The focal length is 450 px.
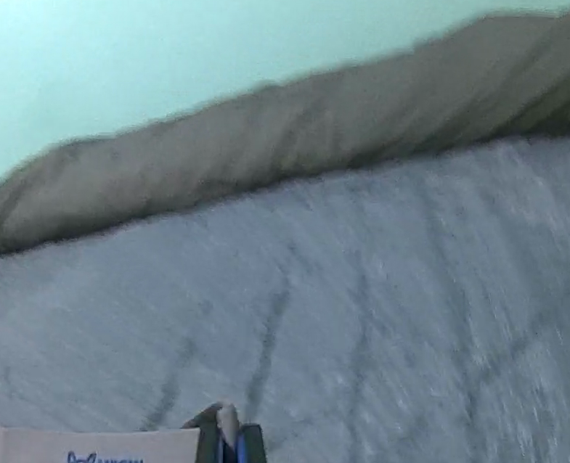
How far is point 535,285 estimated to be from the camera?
444 mm

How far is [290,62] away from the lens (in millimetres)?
1140

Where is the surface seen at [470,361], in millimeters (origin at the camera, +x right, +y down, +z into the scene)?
(179, 114, 385)

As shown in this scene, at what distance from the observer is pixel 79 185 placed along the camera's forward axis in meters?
1.033

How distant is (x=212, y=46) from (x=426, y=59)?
1.911 feet

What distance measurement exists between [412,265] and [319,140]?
400 millimetres

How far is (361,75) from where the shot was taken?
0.920 meters

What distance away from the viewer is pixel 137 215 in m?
0.984

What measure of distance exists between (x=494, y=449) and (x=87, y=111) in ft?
4.480

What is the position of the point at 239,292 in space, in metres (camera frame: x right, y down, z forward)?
(-0.063, 0.085, 0.617)

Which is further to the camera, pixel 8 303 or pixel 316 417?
pixel 8 303

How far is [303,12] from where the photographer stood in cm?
107.5

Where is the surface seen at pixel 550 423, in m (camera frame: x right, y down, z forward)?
(0.225, 0.141, 0.297)

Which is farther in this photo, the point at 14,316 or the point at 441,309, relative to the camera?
the point at 14,316

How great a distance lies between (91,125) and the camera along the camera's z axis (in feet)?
4.247

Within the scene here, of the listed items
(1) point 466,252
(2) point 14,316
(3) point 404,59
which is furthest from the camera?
(3) point 404,59

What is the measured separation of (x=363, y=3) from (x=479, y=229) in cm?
74.6

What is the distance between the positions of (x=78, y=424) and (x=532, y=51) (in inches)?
38.66

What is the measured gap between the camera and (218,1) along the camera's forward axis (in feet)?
3.569

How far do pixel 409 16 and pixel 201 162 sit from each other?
0.658 metres

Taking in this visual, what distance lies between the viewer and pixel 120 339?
1.948ft

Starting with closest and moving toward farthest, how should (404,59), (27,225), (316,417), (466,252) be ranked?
(316,417), (466,252), (404,59), (27,225)

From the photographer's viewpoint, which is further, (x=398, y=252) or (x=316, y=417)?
(x=398, y=252)
